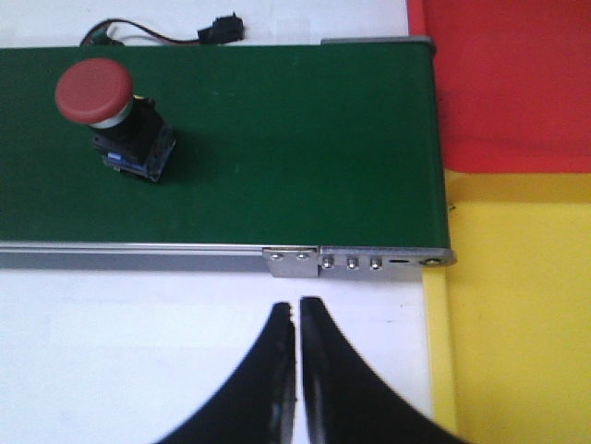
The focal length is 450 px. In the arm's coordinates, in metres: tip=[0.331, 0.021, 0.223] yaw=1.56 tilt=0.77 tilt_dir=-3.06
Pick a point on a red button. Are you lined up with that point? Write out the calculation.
Red button: at (95, 90)
Going straight down, the gripper lands at: (331, 382)
Error right in the image ≈ -0.102 m
Error up in the image ≈ 0.126 m
Image right, in the arm's axes = (cos(yaw), sin(yaw)) = (cos(1.56), sin(1.56)) = (0.011, 1.000)
Image up, in the arm's axes = (-sin(yaw), cos(yaw)) = (-1.000, 0.011)
Move = error right × image right + error up × image up = -0.102 × (0.011, 1.000) + 0.126 × (-1.000, 0.011) = (-0.127, -0.101) m
Goal = tip + move = (0.331, 0.021) + (-0.127, -0.101) = (0.204, -0.080) m
Length of the move = √((-0.127)² + (-0.101)²) = 0.162 m
Lined up (within 0.02 m)? 0.162 ≥ 0.02, so no
